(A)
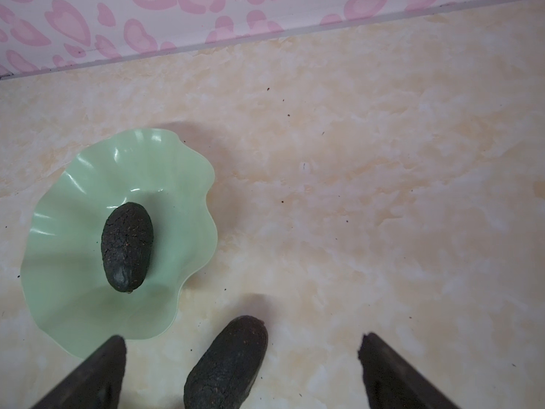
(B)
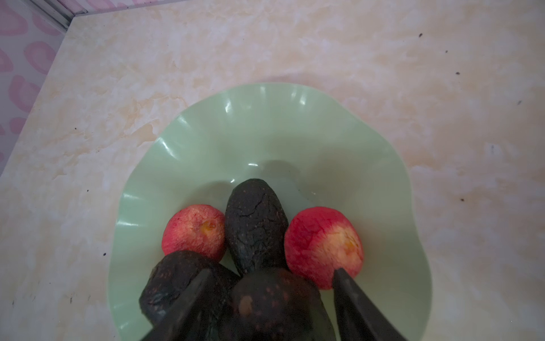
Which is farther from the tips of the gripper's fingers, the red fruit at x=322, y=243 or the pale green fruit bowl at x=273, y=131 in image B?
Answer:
the pale green fruit bowl
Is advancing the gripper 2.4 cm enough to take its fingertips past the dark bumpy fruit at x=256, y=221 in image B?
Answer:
no
